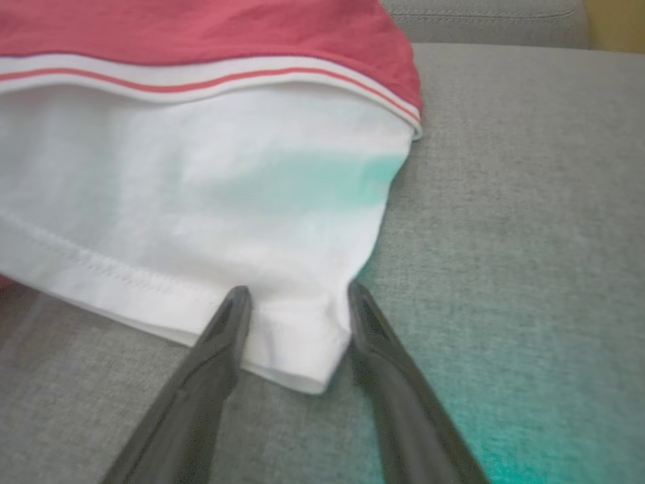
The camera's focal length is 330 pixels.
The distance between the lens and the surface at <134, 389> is 8.8 centimetres.
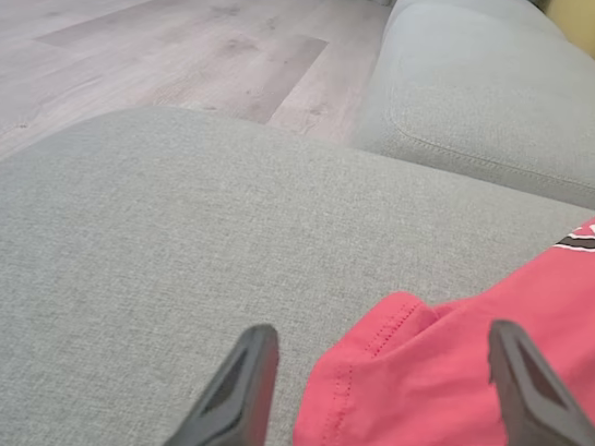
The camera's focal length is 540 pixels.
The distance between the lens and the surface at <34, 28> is 180.6 centimetres.
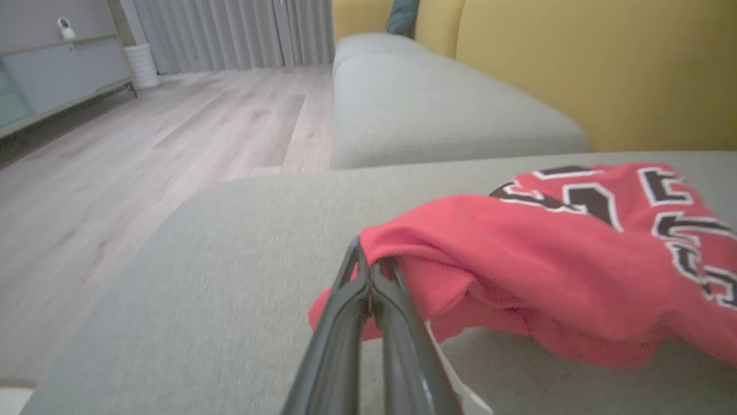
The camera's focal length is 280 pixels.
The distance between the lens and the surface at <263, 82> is 264.4 centimetres.
